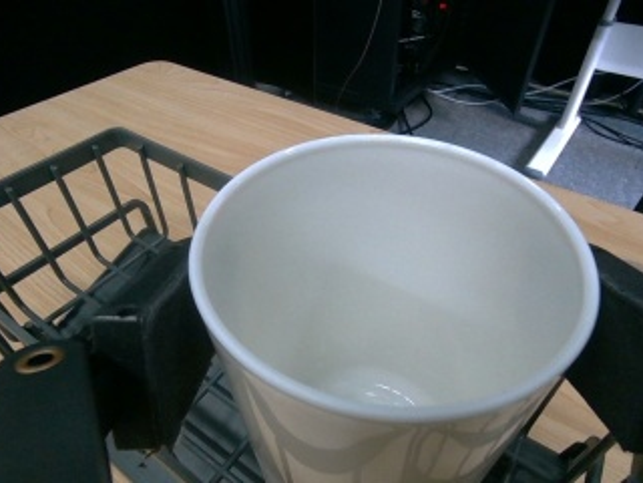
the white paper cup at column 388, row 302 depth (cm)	13
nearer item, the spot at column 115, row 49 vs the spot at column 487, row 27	spot at column 115, row 49
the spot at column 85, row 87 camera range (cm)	48
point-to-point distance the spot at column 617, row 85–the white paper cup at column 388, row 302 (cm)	202
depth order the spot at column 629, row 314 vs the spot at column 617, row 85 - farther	spot at column 617, row 85
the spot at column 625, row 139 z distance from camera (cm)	155
